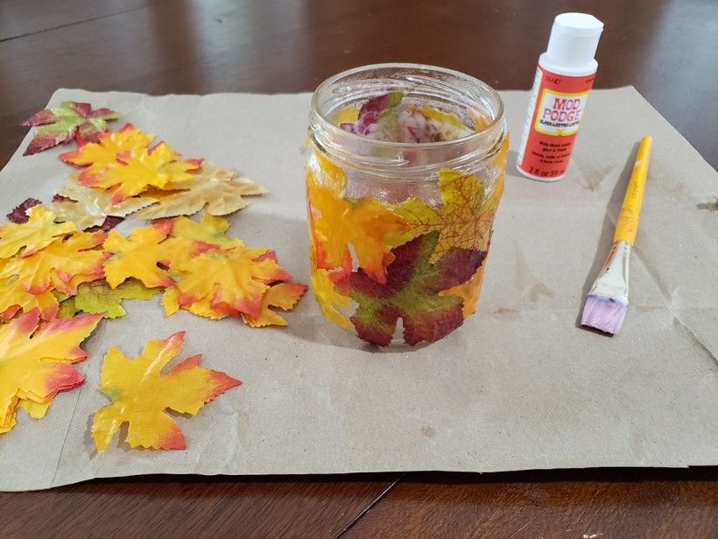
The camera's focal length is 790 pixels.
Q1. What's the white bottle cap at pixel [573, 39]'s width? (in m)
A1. ~0.030 metres

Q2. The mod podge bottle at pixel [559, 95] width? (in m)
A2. ~0.034 metres

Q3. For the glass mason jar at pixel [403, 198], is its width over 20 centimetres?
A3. No

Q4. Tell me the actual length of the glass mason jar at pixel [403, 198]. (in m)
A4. ~0.136 metres

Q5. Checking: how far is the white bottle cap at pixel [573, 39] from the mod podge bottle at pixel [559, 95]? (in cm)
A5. ~3.5 centimetres

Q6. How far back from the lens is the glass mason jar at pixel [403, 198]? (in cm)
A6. ~36.9 centimetres

